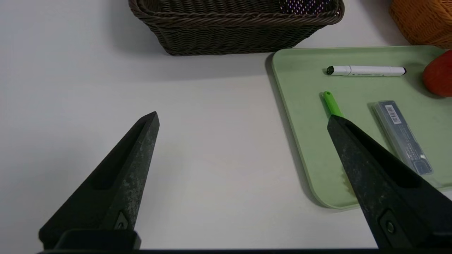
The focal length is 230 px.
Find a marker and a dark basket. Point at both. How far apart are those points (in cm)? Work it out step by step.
Marker: at (350, 70), depth ≈ 38.8 cm
Dark basket: at (198, 26), depth ≈ 28.2 cm
Gap in the image plane ≈ 25.0 cm
Depth gap = 38.8 − 28.2 = 10.6 cm
Distance = √(gap in the image plane² + depth gap²) = √(25.0² + 10.6²) = 27.2 cm
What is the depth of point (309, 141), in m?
0.330
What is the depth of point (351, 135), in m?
0.106
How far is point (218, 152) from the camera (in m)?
0.308
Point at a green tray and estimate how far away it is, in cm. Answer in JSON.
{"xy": [300, 64], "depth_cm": 39.6}
